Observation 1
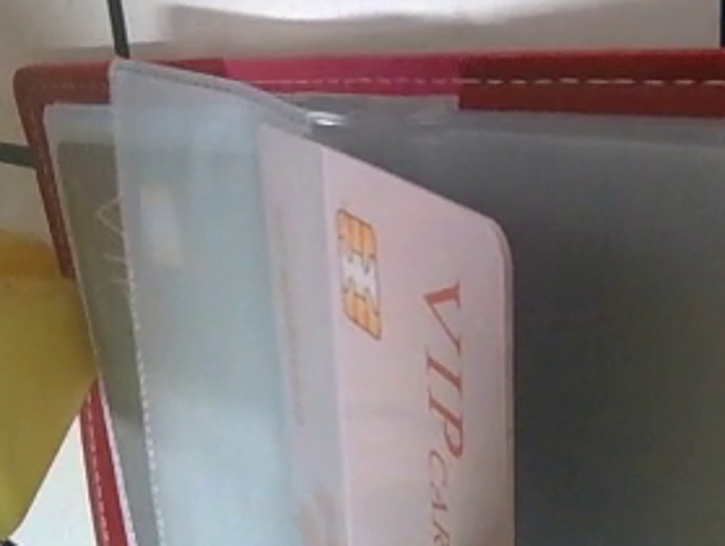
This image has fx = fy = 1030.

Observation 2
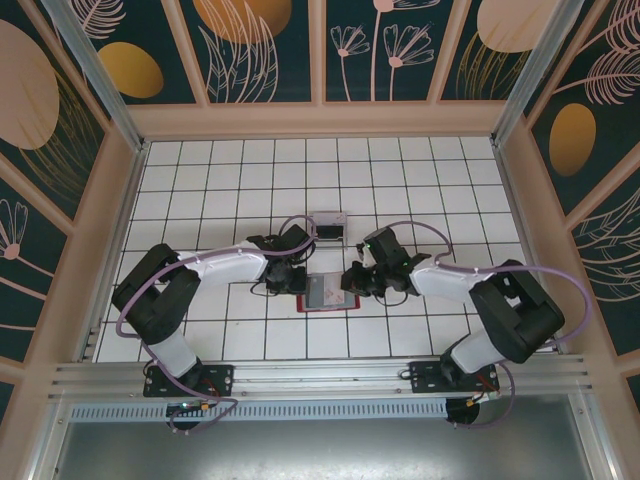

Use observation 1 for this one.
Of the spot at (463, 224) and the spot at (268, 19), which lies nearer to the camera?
the spot at (463, 224)

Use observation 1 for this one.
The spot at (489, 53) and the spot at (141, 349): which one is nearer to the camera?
the spot at (489, 53)

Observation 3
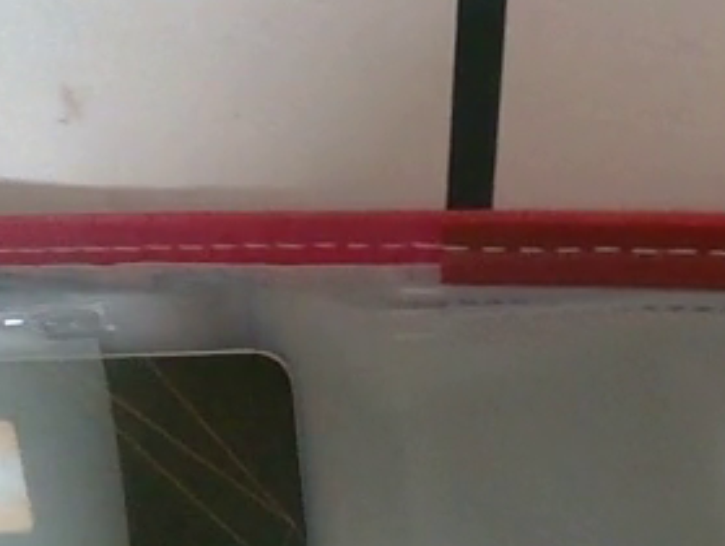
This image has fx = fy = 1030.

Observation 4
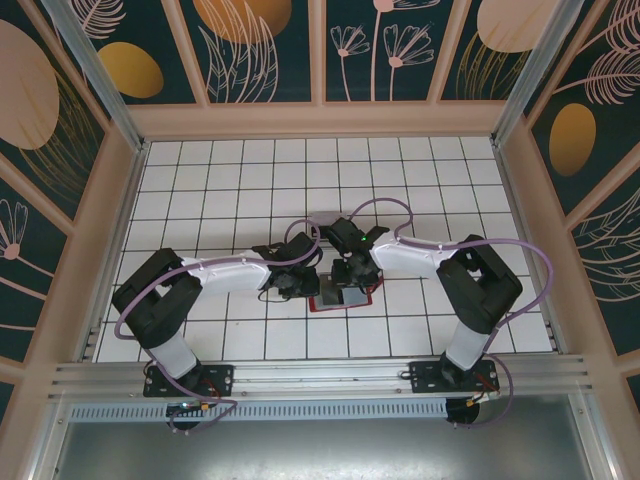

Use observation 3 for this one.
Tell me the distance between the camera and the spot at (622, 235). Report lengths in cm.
8.1 cm

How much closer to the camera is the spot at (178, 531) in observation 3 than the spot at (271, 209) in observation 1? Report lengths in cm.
2.9 cm

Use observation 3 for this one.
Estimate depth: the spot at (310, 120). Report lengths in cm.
8.7 cm

